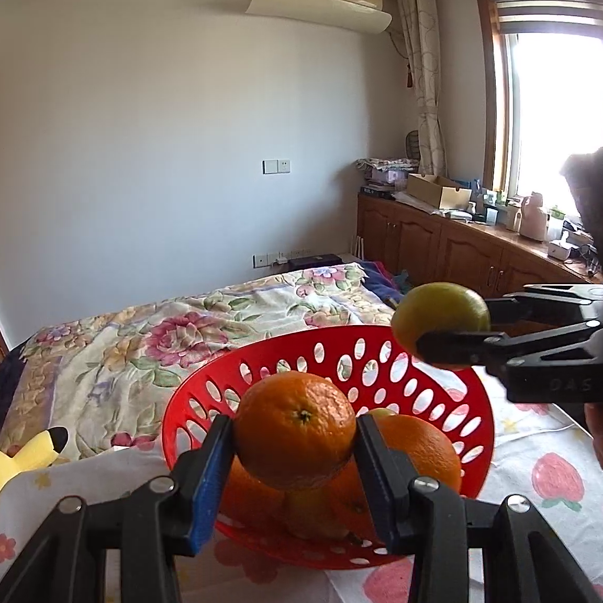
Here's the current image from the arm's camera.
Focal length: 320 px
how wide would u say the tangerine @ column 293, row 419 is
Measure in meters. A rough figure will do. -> Around 0.04 m
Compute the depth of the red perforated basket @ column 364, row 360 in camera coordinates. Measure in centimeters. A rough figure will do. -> Around 32 cm
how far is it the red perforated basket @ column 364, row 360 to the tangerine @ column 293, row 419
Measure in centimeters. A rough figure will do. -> Around 23 cm
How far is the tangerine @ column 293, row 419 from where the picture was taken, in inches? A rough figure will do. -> Around 4 in
